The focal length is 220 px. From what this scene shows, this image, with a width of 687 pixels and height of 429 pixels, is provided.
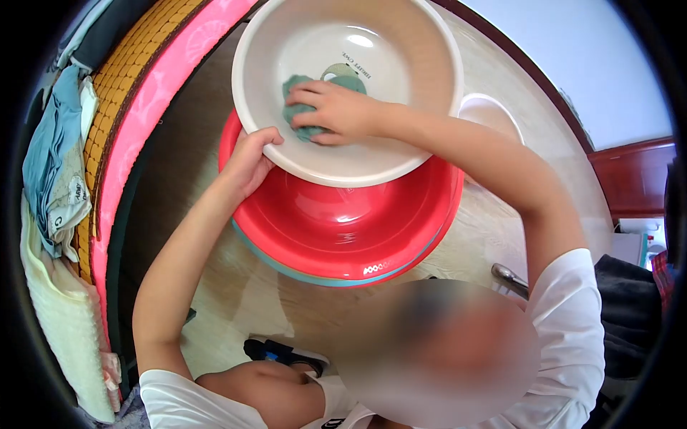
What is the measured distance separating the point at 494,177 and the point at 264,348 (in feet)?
2.40

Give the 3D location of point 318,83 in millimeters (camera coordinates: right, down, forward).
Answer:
(-47, -207, 302)

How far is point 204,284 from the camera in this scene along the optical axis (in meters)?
0.59

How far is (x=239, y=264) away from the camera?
627 mm

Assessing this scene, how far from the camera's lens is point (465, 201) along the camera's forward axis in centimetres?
67.4

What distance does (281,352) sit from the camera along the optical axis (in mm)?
572

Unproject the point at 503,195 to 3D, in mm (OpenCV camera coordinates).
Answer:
(193, -23, 222)

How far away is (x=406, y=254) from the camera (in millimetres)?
339

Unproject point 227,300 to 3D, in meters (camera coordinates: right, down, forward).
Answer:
(-0.384, 0.278, 0.589)

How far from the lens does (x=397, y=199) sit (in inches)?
18.96

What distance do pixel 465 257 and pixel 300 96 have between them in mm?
690

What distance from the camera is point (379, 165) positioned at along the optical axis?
39.7cm

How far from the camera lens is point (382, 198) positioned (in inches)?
19.49

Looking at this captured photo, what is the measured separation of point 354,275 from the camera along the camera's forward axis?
12.74 inches

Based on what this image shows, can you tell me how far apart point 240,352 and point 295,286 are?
0.32m
